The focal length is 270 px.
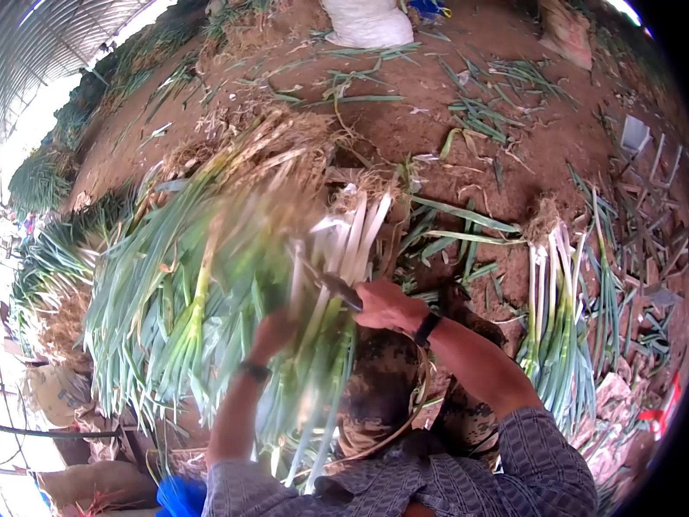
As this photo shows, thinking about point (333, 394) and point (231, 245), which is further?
point (231, 245)

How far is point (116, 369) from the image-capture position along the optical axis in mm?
506

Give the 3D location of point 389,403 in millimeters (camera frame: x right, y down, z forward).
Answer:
(90, 265, 432)

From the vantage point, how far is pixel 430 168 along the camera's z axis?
1.012 meters

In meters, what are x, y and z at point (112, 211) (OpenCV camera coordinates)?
(-1.711, -0.342, 1.381)

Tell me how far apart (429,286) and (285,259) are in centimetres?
52.3

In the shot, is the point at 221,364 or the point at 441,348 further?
the point at 221,364

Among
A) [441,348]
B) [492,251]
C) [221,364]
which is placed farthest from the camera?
[492,251]

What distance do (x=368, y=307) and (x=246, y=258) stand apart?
1.122 ft

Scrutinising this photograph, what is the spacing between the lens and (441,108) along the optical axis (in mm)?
1099

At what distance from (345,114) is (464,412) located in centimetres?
128.4

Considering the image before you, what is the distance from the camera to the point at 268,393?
0.514 m

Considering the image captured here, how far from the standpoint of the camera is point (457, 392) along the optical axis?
1.333 feet

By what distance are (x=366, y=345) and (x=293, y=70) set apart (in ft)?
5.568

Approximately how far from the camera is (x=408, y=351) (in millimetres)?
445

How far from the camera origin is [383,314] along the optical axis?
418mm

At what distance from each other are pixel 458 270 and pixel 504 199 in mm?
369

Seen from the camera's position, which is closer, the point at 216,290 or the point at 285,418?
the point at 285,418

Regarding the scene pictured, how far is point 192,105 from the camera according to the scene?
161.3cm

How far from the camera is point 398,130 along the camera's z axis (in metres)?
1.102

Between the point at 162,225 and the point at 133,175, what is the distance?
1690 millimetres

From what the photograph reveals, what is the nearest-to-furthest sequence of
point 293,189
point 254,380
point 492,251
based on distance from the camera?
point 254,380 → point 293,189 → point 492,251

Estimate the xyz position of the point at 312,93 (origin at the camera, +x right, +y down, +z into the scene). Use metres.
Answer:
(-0.153, -0.928, 1.272)
